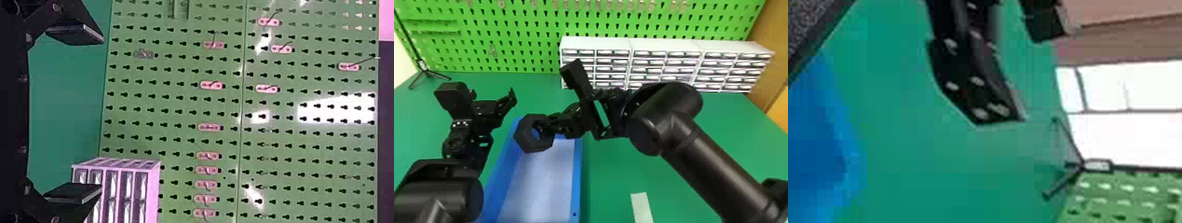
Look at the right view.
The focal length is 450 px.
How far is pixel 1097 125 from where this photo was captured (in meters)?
1.64

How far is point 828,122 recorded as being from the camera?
1.116 feet

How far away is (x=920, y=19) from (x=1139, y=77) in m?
2.56

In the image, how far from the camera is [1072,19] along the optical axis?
243.4 cm

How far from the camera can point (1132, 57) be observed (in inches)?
94.05

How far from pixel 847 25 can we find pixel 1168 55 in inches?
83.48

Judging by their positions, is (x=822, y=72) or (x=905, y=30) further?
(x=905, y=30)

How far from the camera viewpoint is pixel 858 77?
0.50 m

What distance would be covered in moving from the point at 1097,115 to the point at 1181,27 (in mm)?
882

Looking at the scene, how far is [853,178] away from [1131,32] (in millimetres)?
2207

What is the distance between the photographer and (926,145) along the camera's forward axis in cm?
61.2

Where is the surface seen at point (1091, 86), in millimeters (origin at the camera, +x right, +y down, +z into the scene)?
(707, -176, 3107)

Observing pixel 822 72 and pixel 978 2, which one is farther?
pixel 822 72

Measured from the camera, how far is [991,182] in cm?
76.7

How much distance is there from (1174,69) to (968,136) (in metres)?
2.21

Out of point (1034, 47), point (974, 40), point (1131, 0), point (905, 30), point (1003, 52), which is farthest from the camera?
point (1131, 0)

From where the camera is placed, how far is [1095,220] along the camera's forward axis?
99.6 cm

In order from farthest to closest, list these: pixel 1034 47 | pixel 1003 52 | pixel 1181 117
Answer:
pixel 1181 117
pixel 1034 47
pixel 1003 52

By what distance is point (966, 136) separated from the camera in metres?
0.70

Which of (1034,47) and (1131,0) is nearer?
(1034,47)

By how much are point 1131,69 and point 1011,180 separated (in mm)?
2017

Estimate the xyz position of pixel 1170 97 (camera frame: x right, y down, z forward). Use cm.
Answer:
(114.1, -9.9, 290.3)

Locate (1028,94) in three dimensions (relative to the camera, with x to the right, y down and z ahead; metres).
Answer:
(0.085, -0.035, 0.910)
